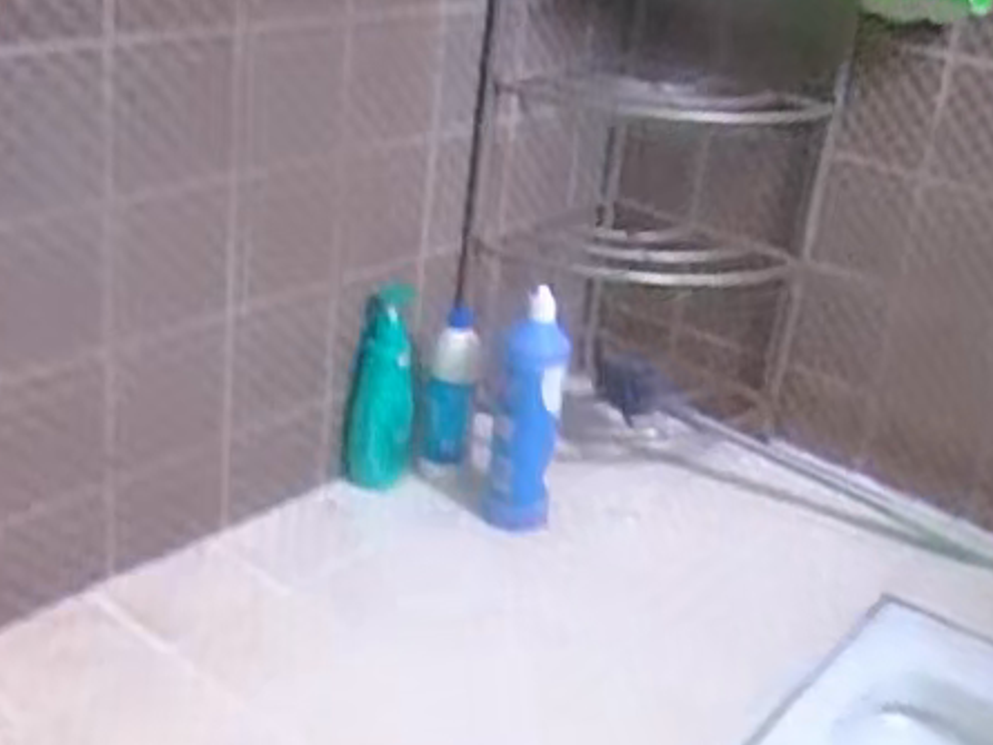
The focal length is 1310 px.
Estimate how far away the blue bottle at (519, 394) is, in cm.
150.8
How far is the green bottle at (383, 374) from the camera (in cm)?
156.8
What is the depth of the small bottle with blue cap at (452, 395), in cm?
158.6
